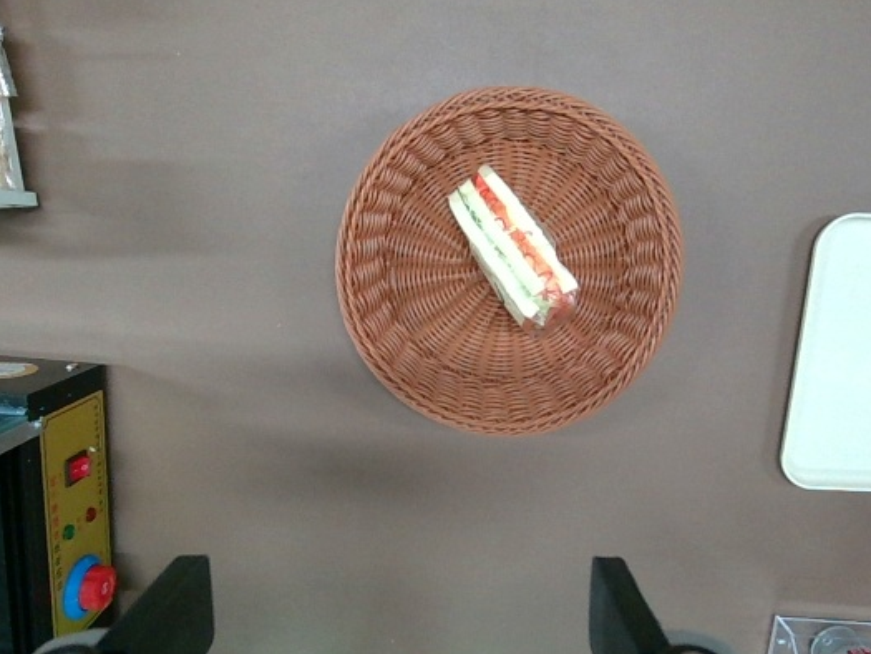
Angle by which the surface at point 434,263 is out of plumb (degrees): 89
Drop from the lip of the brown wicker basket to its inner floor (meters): 0.047
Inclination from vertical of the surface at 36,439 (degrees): 4
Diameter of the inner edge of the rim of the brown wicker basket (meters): 0.274
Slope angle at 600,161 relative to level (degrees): 60
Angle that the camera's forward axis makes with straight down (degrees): 10
